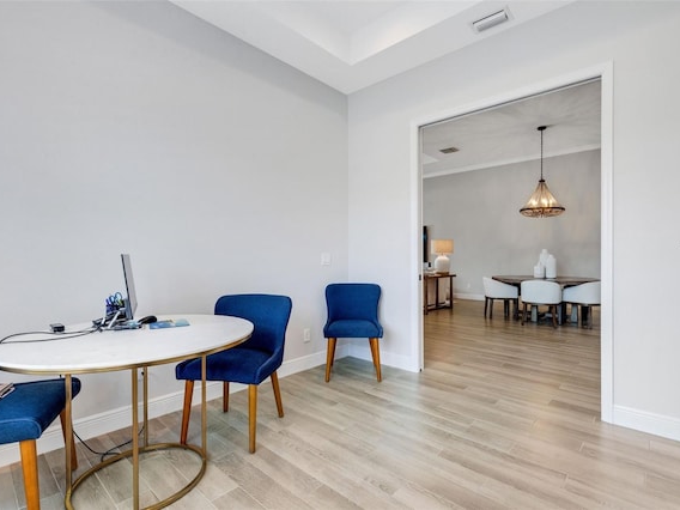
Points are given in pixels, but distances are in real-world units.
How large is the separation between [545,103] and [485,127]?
0.99 metres

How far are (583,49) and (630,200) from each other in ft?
3.55

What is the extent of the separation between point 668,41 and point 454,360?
295 cm

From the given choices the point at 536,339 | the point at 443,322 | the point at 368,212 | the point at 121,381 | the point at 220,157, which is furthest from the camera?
the point at 443,322

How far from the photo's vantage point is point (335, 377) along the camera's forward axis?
128 inches

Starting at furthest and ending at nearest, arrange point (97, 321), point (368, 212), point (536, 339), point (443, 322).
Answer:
point (443, 322)
point (536, 339)
point (368, 212)
point (97, 321)

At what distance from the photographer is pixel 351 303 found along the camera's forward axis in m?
3.52

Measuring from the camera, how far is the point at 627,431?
2.18 meters

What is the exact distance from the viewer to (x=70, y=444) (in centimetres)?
174

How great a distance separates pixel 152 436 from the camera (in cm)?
224

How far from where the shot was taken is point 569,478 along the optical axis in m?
1.75

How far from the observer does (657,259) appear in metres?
2.12

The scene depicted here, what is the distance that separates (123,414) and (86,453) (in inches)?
12.0

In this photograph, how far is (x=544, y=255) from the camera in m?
5.82

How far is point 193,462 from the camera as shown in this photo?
1951 mm

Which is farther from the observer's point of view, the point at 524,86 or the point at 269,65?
the point at 269,65

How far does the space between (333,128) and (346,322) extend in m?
2.03

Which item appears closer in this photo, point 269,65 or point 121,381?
point 121,381

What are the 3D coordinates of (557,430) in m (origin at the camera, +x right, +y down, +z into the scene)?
(1.38, 1.11, 2.22)

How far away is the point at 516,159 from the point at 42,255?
25.4ft

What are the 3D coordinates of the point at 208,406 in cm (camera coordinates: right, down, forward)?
(-97, 112, 267)

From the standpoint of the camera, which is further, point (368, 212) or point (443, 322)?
point (443, 322)

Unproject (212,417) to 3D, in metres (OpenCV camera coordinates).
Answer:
(-0.88, 1.13, 2.50)
